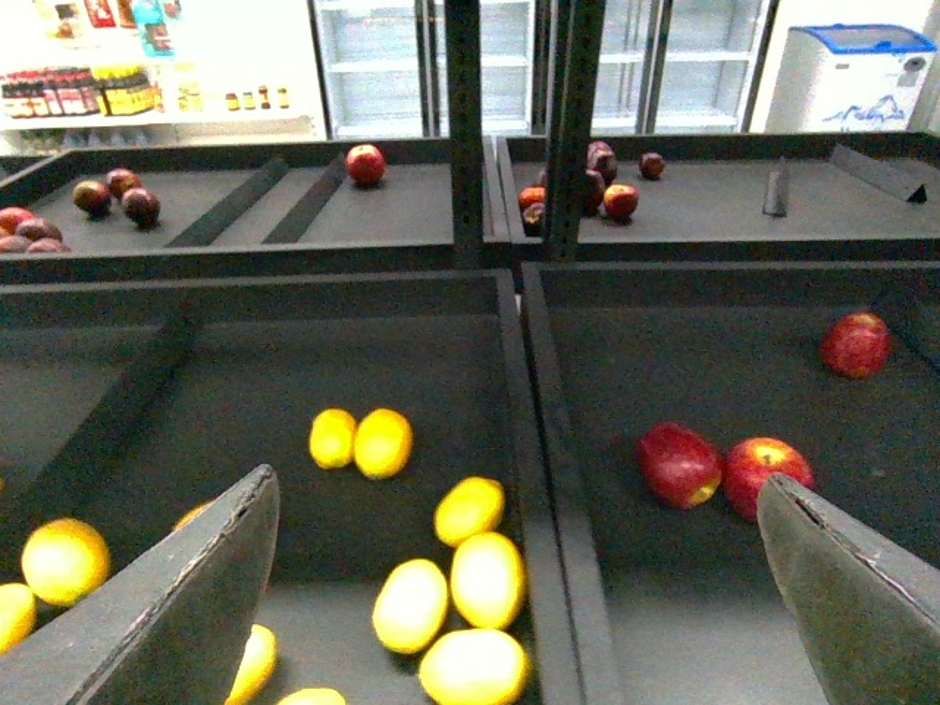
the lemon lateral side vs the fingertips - Left
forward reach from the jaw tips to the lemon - 10 inches
